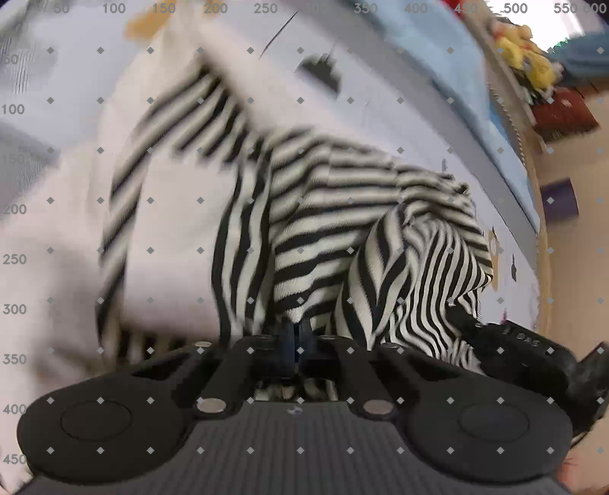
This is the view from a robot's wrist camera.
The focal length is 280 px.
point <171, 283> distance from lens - 145 mm.
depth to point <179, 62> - 166 mm.
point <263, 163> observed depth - 191 mm.
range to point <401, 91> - 350 mm.
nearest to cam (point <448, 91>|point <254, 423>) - Point <254, 423>.
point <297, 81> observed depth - 237 mm.
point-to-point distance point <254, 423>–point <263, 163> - 171 mm.
